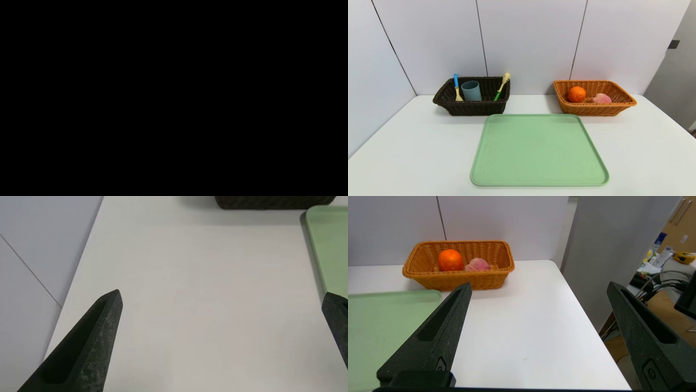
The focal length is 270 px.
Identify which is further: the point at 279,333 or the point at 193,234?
the point at 193,234

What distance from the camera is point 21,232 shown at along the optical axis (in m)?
0.373

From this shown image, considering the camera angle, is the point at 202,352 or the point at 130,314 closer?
the point at 202,352

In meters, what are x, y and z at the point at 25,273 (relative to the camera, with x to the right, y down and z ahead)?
(-0.192, -0.027, 0.378)

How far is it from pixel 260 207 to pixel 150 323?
330mm

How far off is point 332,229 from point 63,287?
1.638 feet

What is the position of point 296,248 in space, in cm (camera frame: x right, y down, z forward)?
(22.5, -8.4, 48.2)

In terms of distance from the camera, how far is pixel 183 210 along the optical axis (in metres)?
0.579

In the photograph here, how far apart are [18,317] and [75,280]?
142 millimetres

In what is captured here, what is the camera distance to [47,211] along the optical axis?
43.1 cm

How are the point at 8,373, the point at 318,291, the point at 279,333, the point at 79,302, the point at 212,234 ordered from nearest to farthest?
the point at 8,373 < the point at 279,333 < the point at 318,291 < the point at 79,302 < the point at 212,234

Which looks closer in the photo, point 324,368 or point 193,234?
point 324,368

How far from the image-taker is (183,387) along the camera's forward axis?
1.174 ft

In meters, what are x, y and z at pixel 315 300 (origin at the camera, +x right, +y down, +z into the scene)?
(0.226, 0.011, 0.411)

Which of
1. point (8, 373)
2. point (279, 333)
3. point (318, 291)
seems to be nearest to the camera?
point (8, 373)

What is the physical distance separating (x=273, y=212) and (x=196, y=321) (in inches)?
11.80

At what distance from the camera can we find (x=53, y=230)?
0.444m

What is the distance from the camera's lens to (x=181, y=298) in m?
0.444

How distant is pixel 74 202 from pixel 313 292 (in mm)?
442

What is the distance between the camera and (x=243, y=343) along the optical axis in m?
0.384

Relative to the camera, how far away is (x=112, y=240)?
1.797ft

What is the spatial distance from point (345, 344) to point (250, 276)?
368 mm

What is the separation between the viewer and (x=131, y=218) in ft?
1.907
